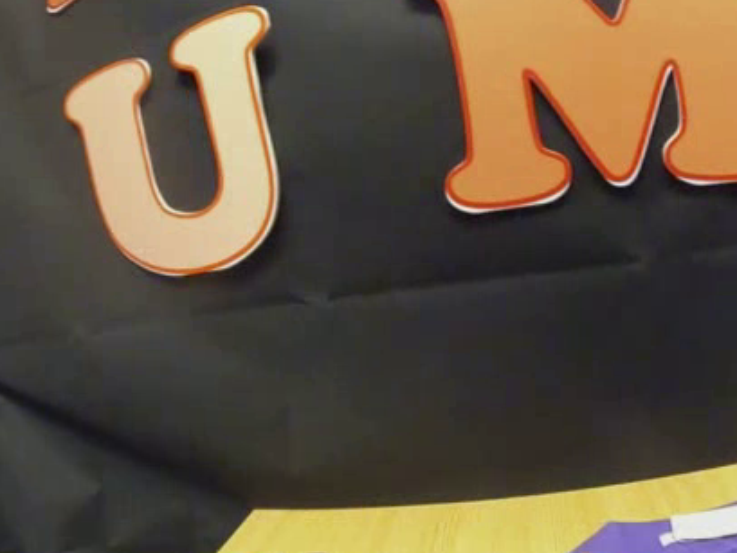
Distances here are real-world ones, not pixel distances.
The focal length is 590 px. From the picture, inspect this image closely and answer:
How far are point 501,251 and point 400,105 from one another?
0.666 feet

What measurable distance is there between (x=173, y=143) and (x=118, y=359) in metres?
0.347

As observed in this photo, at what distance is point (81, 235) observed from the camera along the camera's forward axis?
2.394 ft

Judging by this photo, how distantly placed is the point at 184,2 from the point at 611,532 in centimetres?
88.3

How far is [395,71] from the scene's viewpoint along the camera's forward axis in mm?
567

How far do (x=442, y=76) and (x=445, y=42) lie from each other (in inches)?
1.67

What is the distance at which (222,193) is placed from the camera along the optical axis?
0.656 m

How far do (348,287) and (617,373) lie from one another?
32.6cm

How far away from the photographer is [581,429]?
2.094ft

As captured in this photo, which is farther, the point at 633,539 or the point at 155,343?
the point at 155,343

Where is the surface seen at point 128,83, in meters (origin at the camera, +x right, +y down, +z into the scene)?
(-0.312, -0.287, 0.666)

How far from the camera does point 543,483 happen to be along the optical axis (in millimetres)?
681

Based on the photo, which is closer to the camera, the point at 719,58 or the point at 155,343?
the point at 719,58

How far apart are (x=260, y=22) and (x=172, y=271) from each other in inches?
14.08

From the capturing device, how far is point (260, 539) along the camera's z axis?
0.732m

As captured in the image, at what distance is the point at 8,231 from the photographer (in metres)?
0.755

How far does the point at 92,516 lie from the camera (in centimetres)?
81.1

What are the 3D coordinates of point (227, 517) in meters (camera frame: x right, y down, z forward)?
(-0.237, 0.439, 0.844)

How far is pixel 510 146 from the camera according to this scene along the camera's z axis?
0.547 m

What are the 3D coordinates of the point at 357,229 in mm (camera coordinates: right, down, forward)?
(-12, -58, 625)
